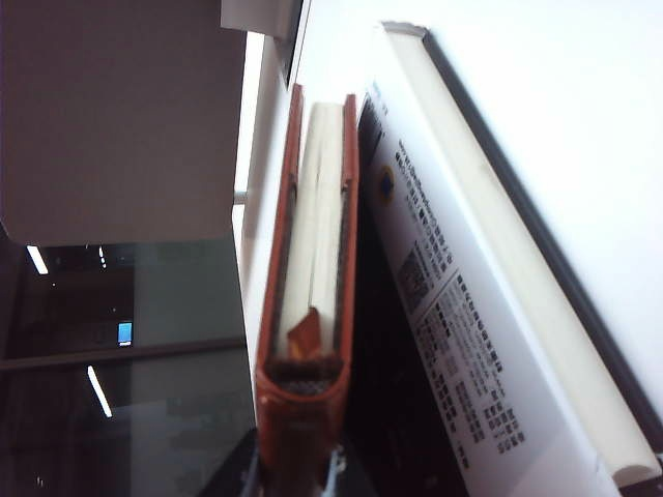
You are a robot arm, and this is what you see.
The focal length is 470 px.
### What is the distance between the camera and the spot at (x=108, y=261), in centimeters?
318.7

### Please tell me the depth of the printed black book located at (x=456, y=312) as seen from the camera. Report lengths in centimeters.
13.8

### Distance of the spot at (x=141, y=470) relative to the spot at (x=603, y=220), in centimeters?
276.0

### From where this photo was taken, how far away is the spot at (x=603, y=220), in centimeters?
11.5

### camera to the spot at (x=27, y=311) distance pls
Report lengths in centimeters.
293.1

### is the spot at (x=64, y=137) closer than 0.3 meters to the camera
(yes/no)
No.

